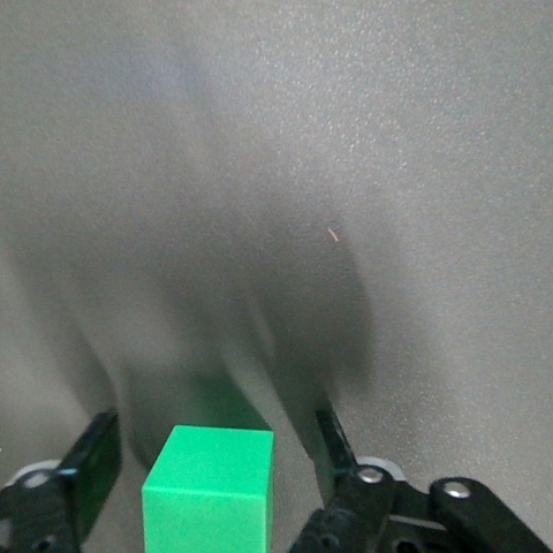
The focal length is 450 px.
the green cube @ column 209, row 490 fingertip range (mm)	44
